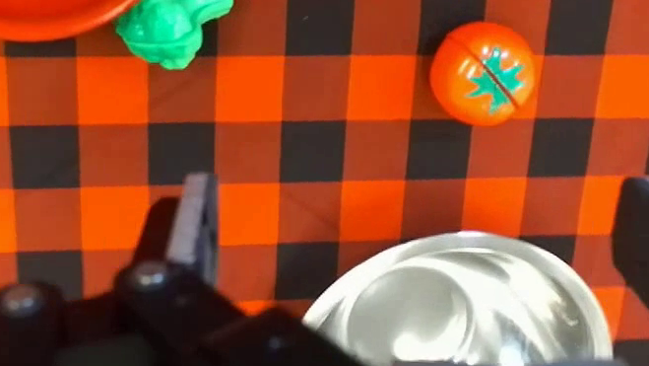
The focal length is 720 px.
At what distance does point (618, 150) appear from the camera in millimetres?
491

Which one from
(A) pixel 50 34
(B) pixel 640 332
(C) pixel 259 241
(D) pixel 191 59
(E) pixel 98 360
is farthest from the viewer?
(B) pixel 640 332

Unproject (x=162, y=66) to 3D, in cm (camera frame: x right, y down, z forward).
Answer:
(-9.1, -6.5, 39.6)

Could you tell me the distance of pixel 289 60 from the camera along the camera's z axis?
1.432ft

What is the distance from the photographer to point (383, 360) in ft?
1.69

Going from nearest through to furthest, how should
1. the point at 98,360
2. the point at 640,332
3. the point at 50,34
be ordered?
the point at 98,360
the point at 50,34
the point at 640,332

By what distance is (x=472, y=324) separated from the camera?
0.51 m

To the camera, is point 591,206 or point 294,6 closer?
point 294,6

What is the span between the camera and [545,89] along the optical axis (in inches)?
18.44

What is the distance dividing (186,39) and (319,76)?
0.10m

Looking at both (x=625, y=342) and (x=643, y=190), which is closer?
(x=643, y=190)

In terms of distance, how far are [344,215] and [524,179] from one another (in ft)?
0.40

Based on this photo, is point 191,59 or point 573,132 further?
point 573,132

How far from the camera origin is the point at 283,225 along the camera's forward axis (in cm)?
47.1

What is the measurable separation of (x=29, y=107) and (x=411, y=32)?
23.6 centimetres

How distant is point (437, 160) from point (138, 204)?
193 mm

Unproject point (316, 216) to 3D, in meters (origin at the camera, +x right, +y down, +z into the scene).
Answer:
(-0.006, 0.021, 0.472)

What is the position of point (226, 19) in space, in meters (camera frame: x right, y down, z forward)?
(-0.059, -0.098, 0.421)

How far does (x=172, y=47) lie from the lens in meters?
0.38

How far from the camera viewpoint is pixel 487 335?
51.4 cm

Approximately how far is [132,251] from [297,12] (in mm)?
183

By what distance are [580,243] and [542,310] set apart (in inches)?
2.29

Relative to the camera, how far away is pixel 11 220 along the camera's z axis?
1.446ft
